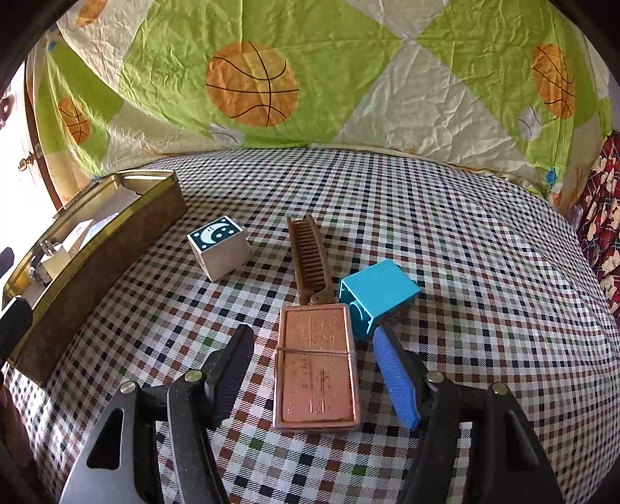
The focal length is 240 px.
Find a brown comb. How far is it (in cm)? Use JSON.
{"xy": [310, 256], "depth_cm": 17.3}
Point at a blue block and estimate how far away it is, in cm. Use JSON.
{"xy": [378, 297], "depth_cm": 12.6}
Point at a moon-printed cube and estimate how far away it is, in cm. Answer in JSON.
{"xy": [219, 246], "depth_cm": 16.2}
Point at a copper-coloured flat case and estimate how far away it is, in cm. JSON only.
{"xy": [316, 368], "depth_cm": 11.2}
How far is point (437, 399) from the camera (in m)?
0.06
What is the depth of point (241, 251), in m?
0.18
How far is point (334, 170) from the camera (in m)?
0.31
